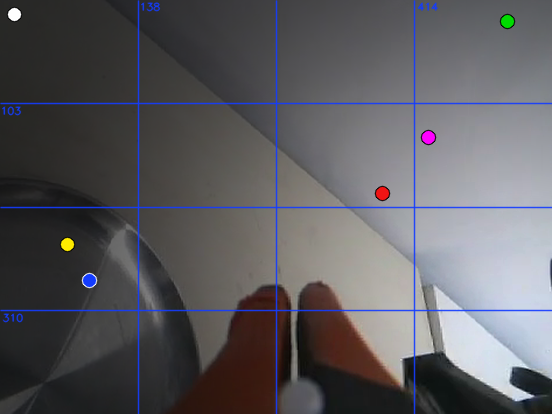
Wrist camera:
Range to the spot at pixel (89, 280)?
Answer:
0.43 meters
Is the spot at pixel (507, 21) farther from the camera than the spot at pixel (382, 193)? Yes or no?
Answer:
No
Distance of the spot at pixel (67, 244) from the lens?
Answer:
0.42 meters
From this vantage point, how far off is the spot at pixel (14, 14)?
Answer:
0.45 meters
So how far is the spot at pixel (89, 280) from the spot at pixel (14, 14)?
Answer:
0.22 meters
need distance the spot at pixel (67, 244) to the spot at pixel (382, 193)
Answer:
0.56 meters
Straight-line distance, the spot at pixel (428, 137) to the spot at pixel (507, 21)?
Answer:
0.19 meters
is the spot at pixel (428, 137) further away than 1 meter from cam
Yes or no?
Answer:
No
